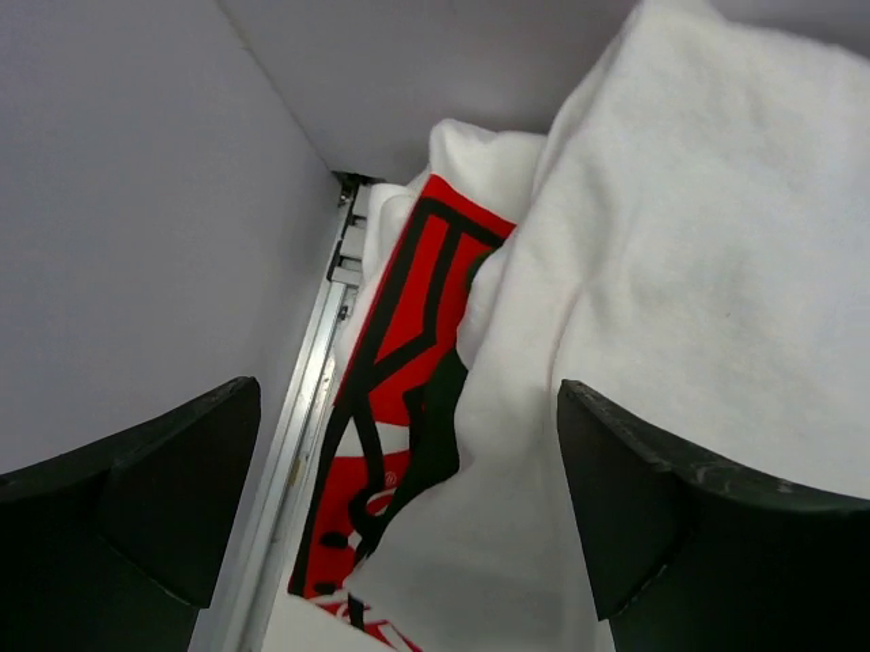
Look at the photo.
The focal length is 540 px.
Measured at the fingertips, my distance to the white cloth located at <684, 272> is 8.9 centimeters.
